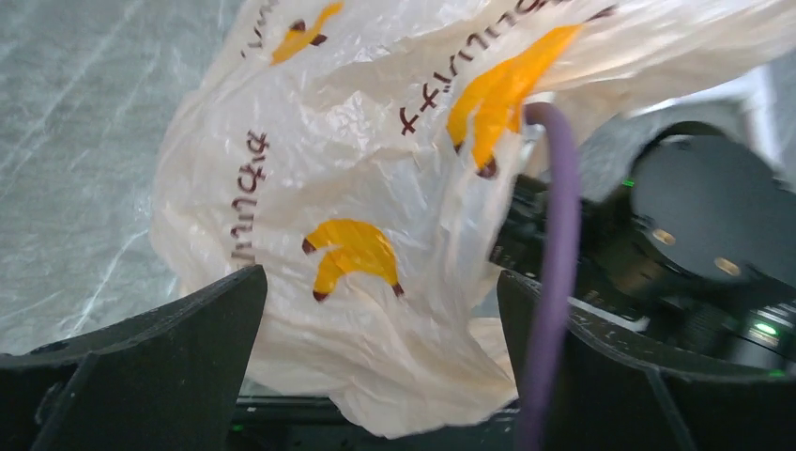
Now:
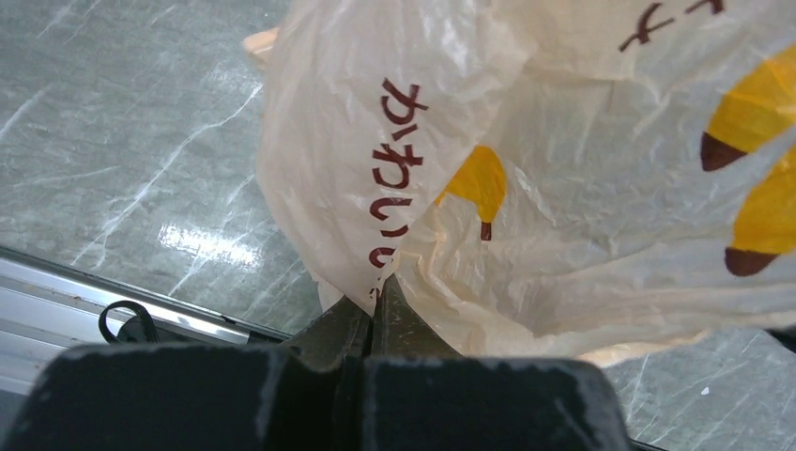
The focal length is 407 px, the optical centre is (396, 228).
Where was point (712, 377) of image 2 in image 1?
hidden
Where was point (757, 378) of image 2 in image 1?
hidden
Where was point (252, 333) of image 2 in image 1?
hidden
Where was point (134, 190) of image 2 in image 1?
[81, 306]
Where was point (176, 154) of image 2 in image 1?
[113, 266]
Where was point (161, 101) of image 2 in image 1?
[92, 226]
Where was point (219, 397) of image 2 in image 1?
on the gripper
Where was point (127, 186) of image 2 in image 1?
[73, 305]
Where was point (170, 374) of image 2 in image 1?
on the gripper
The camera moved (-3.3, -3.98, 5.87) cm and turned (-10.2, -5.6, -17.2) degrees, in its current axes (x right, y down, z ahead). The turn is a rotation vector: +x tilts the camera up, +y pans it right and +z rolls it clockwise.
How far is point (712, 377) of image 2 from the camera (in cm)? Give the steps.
Same point in image 1: hidden, so can't triangulate
Estimated depth ≈ 40.8 cm
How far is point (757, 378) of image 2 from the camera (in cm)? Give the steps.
Same point in image 1: hidden, so can't triangulate
Estimated depth ≈ 42.2 cm
